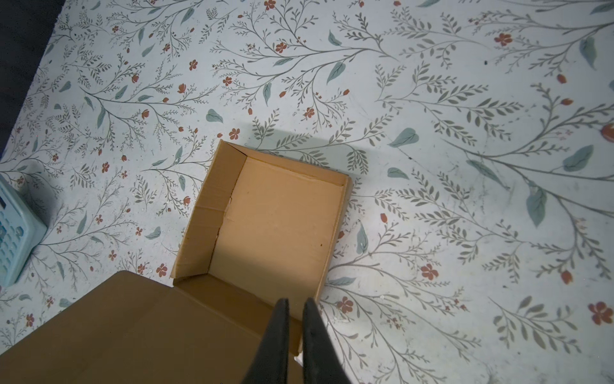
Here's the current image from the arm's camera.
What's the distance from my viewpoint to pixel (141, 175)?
33.1cm
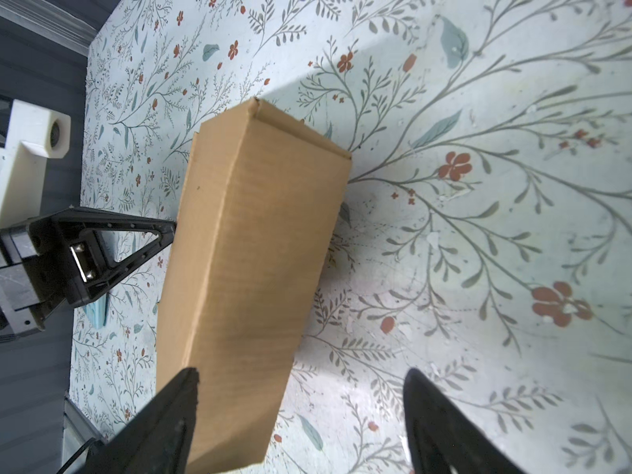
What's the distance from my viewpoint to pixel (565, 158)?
12.6cm
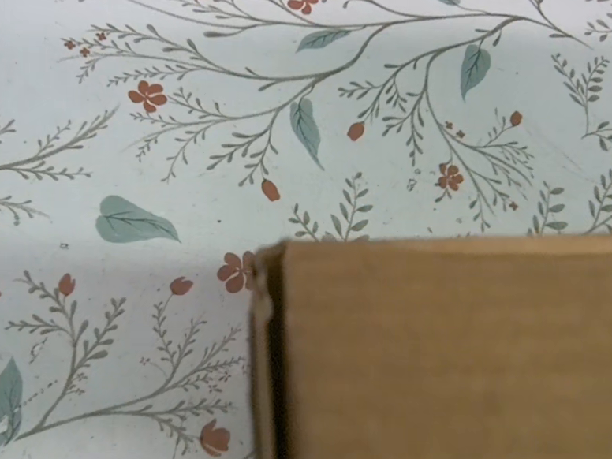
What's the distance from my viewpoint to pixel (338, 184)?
23.5cm
